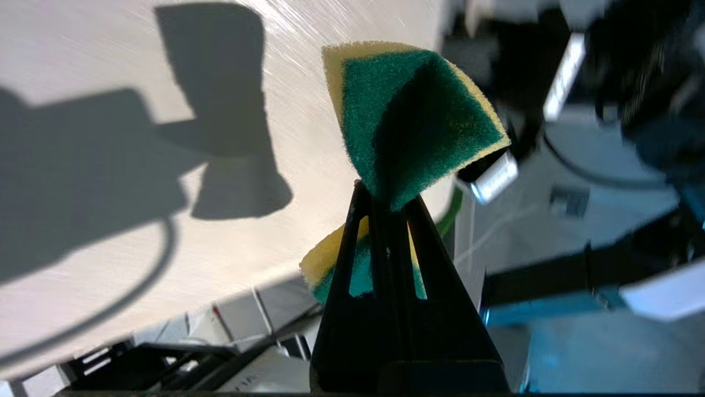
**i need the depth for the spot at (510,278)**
51.1 centimeters

